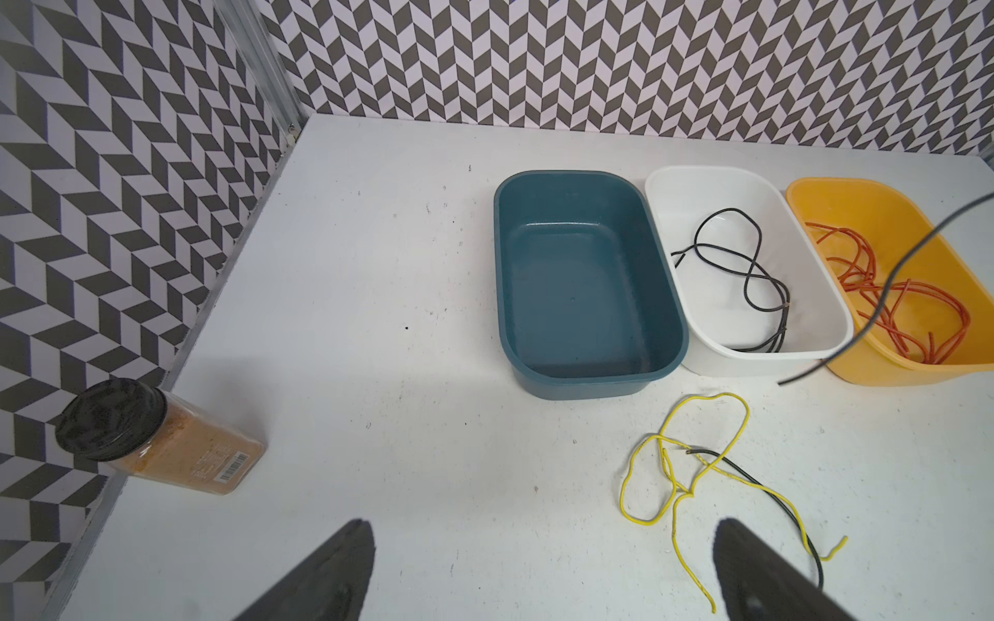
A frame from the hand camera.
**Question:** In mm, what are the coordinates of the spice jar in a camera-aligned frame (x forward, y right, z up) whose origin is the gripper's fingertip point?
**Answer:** (106, -232, 4)

